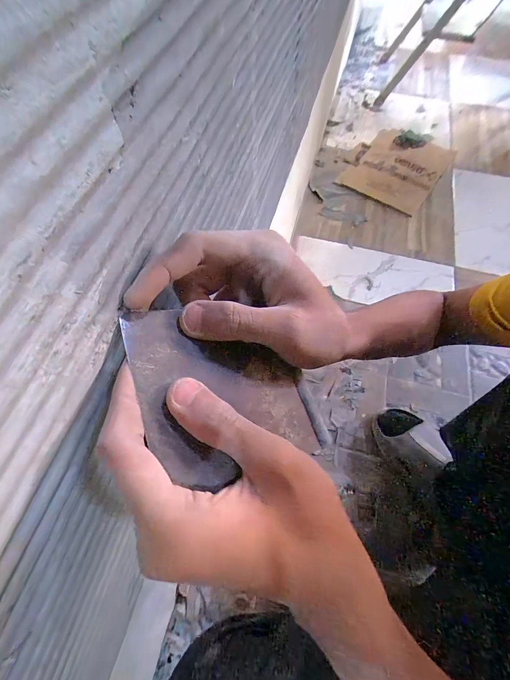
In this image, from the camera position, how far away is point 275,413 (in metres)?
0.17

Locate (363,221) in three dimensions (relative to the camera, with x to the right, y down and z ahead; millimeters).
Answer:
(377, -410, 1038)

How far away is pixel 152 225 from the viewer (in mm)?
157

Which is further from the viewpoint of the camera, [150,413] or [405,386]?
[405,386]

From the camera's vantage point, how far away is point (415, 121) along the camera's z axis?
141.4 centimetres

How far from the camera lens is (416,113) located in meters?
1.44

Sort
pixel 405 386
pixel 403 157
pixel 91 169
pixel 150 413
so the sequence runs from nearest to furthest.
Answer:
1. pixel 91 169
2. pixel 150 413
3. pixel 405 386
4. pixel 403 157

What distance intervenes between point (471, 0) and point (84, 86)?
6.960 ft

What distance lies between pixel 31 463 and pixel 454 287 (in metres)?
1.08

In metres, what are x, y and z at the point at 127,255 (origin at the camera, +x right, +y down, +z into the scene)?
(-0.060, -0.040, 0.141)

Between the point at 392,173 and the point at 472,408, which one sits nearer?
the point at 472,408

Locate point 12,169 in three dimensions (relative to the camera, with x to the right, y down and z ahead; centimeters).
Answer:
(-6.7, -4.7, 8.3)

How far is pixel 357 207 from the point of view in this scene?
1056mm

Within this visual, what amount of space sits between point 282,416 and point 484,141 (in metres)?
1.89

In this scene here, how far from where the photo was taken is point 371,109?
1415 millimetres

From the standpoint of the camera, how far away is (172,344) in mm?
158

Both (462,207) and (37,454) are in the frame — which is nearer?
(37,454)

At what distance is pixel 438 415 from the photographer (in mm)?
729

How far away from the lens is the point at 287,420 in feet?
0.57

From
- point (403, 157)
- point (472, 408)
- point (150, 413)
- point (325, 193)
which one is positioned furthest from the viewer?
point (403, 157)

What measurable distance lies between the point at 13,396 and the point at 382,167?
140.8 cm

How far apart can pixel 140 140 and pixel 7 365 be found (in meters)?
0.11

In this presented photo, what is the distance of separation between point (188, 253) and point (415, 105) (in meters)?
1.90
